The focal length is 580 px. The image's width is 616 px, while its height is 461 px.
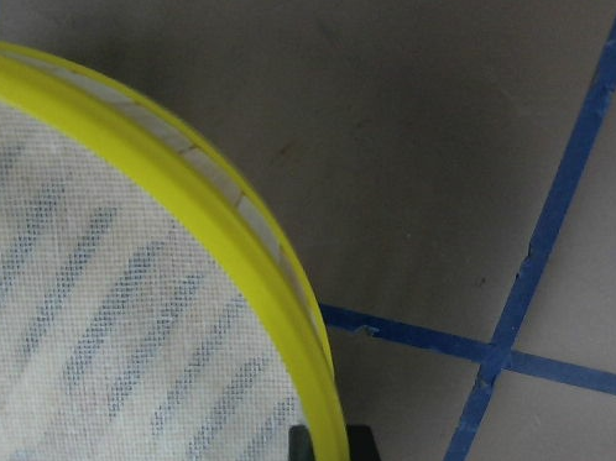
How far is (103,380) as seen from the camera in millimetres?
170

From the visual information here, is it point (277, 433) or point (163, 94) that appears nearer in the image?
point (277, 433)

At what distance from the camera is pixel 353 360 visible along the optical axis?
0.851ft

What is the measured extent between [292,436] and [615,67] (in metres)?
0.183

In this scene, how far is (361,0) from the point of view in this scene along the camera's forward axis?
21.8 cm

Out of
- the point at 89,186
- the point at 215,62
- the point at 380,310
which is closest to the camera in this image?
the point at 89,186

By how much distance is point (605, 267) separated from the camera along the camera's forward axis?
24.6 centimetres

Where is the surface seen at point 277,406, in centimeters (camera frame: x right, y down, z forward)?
(-0.9, 5.0, 16.1)

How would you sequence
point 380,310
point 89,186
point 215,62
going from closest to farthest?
1. point 89,186
2. point 215,62
3. point 380,310

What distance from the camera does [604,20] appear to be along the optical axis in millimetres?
220

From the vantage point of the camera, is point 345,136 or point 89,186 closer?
point 89,186

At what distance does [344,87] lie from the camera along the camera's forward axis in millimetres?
227

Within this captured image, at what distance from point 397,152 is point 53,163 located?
0.134 meters

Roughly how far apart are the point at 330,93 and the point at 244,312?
0.350 feet

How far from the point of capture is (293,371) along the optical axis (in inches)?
4.79

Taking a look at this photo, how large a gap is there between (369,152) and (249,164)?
0.049 metres

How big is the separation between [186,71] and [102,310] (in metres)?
0.106

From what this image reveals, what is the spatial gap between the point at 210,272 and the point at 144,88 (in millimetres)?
106

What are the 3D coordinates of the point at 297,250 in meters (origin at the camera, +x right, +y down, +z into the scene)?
(-0.005, 0.008, 0.245)

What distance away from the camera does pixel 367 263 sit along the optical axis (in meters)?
0.247

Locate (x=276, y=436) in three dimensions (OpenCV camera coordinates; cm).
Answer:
(-0.9, 5.9, 16.3)

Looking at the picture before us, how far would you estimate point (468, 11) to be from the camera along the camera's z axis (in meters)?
0.219

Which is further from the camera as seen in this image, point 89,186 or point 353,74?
point 353,74
